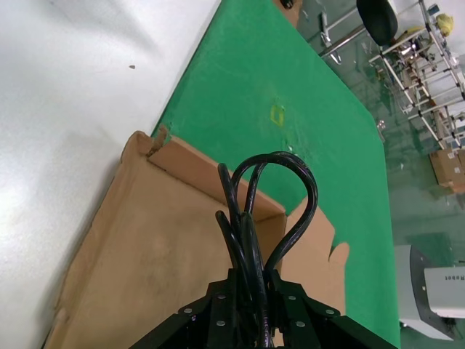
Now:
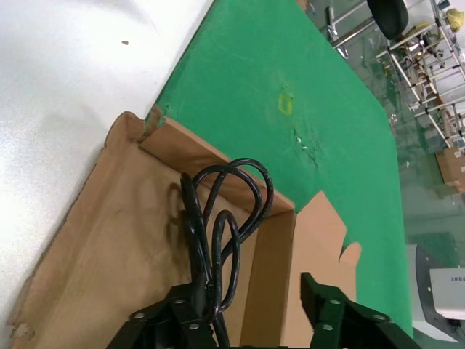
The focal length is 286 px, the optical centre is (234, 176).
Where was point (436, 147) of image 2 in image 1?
[430, 148]
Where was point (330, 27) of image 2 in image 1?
[323, 33]
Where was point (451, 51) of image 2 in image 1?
[442, 55]
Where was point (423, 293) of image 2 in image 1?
[417, 292]
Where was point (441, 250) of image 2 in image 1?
[436, 250]
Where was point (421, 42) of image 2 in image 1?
[413, 46]
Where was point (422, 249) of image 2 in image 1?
[417, 249]
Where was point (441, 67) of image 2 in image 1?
[433, 70]
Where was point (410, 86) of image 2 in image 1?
[403, 89]
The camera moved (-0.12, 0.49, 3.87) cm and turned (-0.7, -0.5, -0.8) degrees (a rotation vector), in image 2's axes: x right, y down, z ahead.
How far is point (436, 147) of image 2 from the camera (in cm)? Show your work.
Match in image 1: (430, 148)
Lens distortion: small
Corrected for the turn = (430, 148) rotated by (0.7, 0.5, 0.8) degrees = (434, 147)
Parallax in x = 434 - 436 = -2 px, too small to triangulate
Depth ≈ 439.7 cm
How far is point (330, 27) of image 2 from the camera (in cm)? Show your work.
Match in image 1: (323, 33)
Lens distortion: small
Corrected for the turn = (323, 33) rotated by (0.7, 0.5, 0.8) degrees = (328, 29)
Parallax in x = 328 - 330 = -2 px, too small to triangulate
Depth ≈ 289.4 cm
